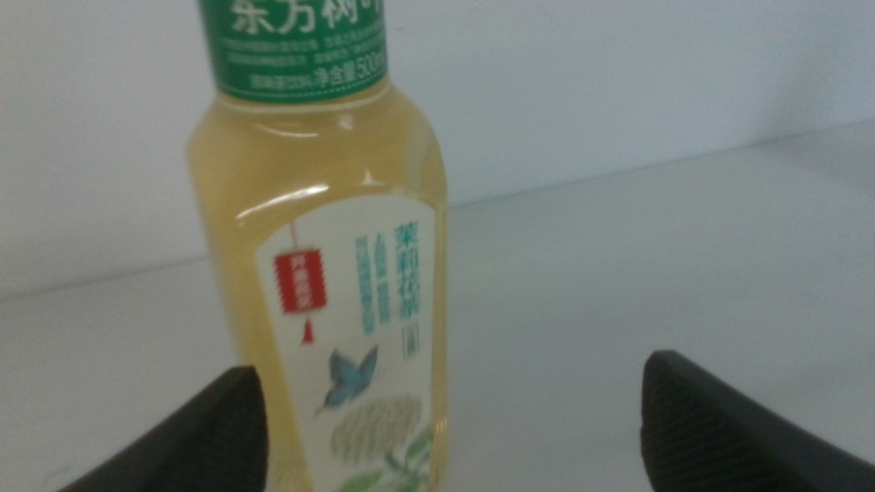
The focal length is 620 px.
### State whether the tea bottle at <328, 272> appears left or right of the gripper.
Left

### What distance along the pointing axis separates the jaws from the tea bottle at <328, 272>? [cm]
5.8 centimeters

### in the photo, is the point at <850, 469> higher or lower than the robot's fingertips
Lower

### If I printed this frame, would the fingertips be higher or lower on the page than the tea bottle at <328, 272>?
Lower

